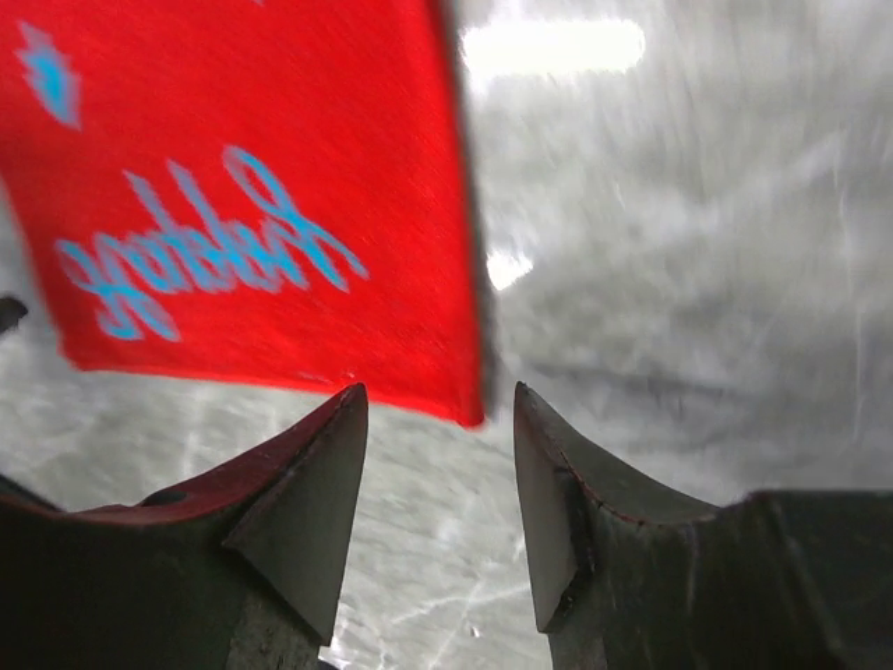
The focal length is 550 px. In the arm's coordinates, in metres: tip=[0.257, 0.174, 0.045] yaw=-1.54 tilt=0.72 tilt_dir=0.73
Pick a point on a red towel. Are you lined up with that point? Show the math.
Red towel: at (230, 173)
Where the gripper would land if lowered straight down: (489, 361)
Offset right in the image ≈ -0.098 m
Offset up in the image ≈ 0.055 m
Image right, in the arm's axes = (cos(yaw), sin(yaw)) = (cos(-1.54), sin(-1.54)) = (0.031, -1.000)
Image up, in the arm's axes = (-sin(yaw), cos(yaw)) = (1.000, 0.031)
Move = offset right * image right + offset up * image up = -0.098 * (0.031, -1.000) + 0.055 * (1.000, 0.031) = (0.052, 0.100) m
Target = tip + move = (0.257, 0.174) + (0.052, 0.100) = (0.309, 0.274) m
Distance to move = sqrt(0.052^2 + 0.100^2) = 0.113 m
Lined up (within 0.02 m)? 0.113 >= 0.02, so no
